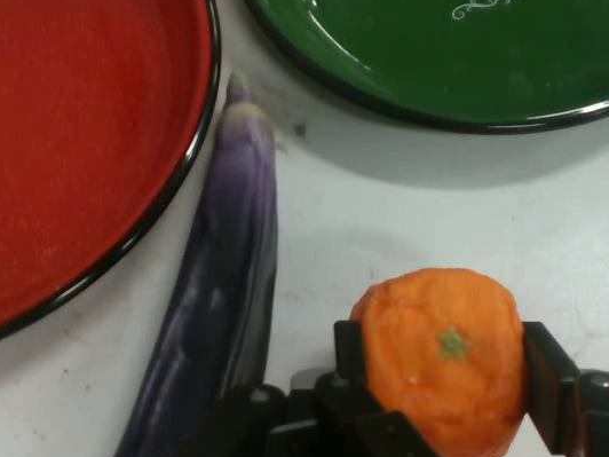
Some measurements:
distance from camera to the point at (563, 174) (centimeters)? 28.0 cm
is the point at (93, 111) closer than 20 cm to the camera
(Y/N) N
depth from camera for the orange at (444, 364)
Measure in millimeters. 165 mm
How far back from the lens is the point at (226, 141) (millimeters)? 264 mm
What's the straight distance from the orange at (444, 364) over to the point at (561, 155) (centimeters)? 15.2 cm
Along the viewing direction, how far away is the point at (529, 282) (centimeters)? 26.4 cm
